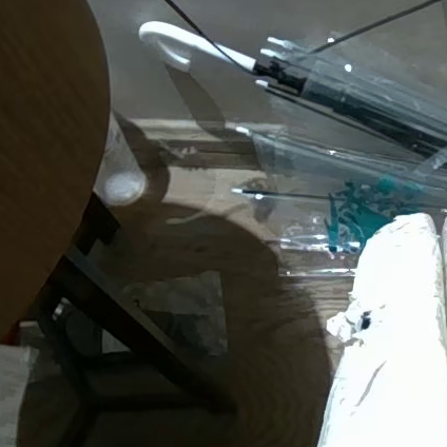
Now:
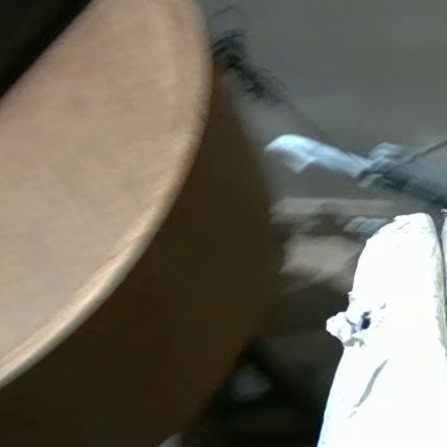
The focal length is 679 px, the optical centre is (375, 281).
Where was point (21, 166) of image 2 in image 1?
out of view
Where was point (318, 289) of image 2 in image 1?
[199, 225]
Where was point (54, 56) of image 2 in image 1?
out of view
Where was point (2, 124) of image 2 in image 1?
out of view
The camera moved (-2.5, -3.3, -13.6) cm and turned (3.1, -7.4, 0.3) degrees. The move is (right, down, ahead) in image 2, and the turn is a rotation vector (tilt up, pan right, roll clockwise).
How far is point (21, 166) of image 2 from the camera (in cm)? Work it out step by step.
Same point in image 1: out of view, so can't triangulate
Estimated depth ≈ 38.6 cm
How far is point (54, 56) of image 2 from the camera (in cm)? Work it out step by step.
Same point in image 1: out of view, so can't triangulate
Estimated depth ≈ 42.2 cm
